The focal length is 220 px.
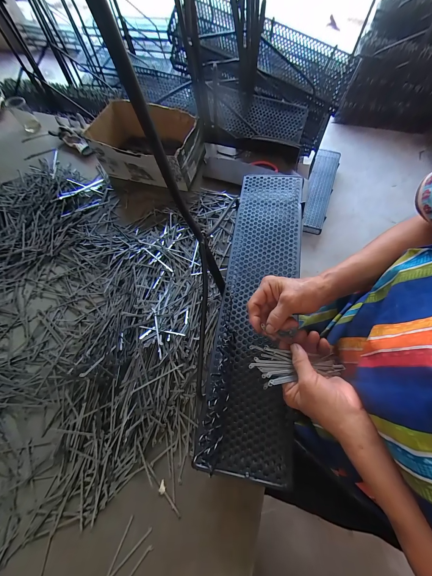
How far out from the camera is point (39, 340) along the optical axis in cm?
50.2

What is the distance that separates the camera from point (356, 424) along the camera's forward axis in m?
0.227

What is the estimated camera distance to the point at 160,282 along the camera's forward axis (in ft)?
1.668

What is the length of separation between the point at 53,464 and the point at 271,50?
44.21 inches

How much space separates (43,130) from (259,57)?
0.762 m

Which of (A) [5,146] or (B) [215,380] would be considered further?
(A) [5,146]

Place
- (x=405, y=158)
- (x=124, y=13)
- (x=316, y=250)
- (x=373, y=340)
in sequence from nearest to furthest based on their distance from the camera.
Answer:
(x=373, y=340), (x=316, y=250), (x=405, y=158), (x=124, y=13)

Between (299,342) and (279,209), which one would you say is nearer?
(299,342)

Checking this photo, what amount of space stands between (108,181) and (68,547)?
826mm

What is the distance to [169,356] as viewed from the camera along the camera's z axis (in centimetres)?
42.1

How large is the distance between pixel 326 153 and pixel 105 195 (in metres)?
1.266

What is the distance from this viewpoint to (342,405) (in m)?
0.239

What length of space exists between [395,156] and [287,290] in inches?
63.53

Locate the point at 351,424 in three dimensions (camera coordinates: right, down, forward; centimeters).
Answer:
(14.8, 15.0, 22.7)

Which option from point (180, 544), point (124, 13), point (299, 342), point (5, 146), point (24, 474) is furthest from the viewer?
point (124, 13)

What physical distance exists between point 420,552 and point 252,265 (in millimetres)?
398

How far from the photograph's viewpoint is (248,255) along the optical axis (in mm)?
454

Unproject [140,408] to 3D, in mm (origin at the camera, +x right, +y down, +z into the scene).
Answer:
(-137, 221, 401)

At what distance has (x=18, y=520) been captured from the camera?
0.373 m

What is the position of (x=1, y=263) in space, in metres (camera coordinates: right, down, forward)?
(-0.547, -0.061, 0.586)

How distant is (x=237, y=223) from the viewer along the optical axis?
0.492m

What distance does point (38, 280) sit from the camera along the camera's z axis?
1.872ft

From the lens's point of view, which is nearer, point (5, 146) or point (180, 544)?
point (180, 544)
